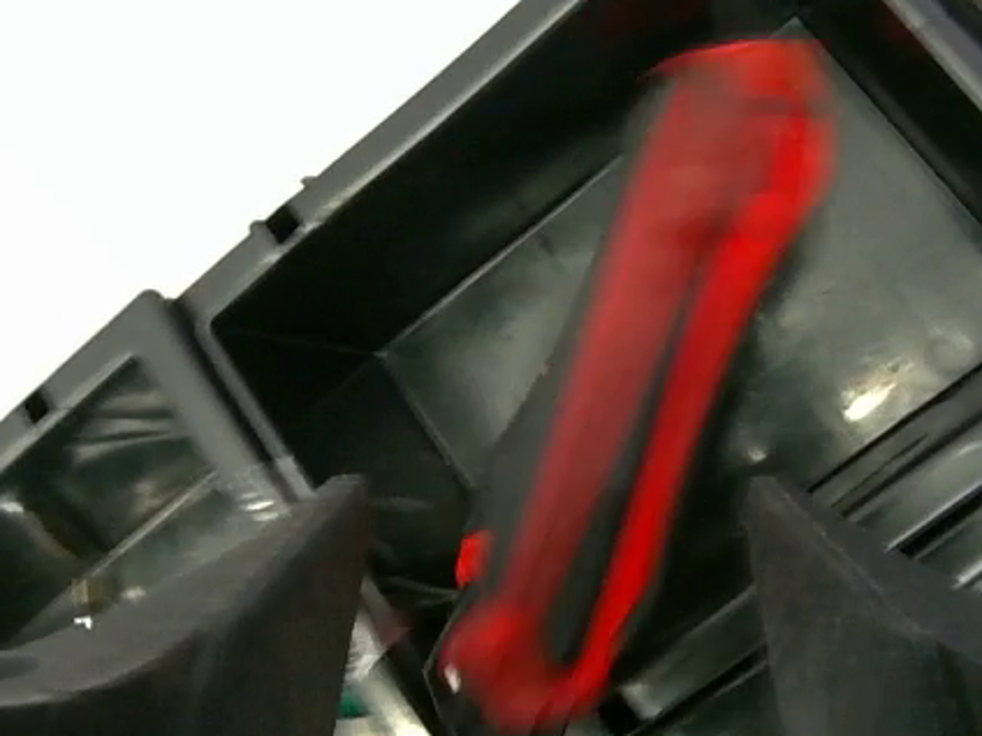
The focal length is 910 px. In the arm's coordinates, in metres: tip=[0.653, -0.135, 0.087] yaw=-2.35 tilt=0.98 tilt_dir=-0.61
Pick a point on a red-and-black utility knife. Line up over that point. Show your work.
Red-and-black utility knife: at (730, 144)
Going straight down, the gripper lands at: (575, 500)
Error right in the image ≈ 0.029 m
Error up in the image ≈ 0.068 m
Image right, in the arm's axes = (cos(yaw), sin(yaw)) = (cos(-2.35), sin(-2.35)) = (-0.703, -0.711)
Image up, in the arm's axes = (-sin(yaw), cos(yaw)) = (0.711, -0.703)
Move = error right · image right + error up · image up = 0.029 · (-0.703, -0.711) + 0.068 · (0.711, -0.703) = (0.028, -0.068) m
Target = tip + move = (0.653, -0.135) + (0.028, -0.068) = (0.681, -0.203) m
Length of the move = √(0.028² + (-0.068)²) = 0.074 m
Lined up before the move (within 0.02 m)? 0.074 ≥ 0.02, so no
